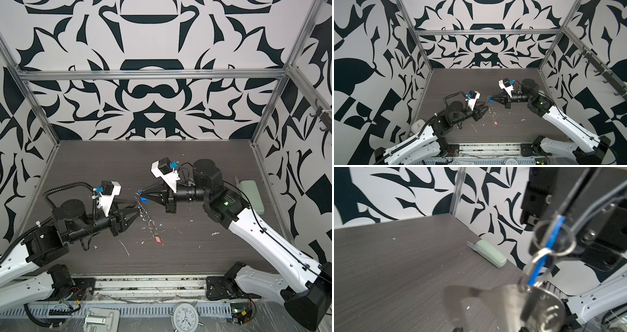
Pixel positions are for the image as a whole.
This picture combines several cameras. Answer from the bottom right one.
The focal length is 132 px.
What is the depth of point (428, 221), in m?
0.71
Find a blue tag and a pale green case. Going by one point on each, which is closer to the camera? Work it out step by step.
Blue tag: pixel (548, 246), depth ≈ 6.1 cm
Pale green case: pixel (488, 253), depth ≈ 64.0 cm
Comparison: 6.1 < 64.0
Answer: blue tag
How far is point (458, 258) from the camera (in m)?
0.58
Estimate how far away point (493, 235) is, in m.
0.82
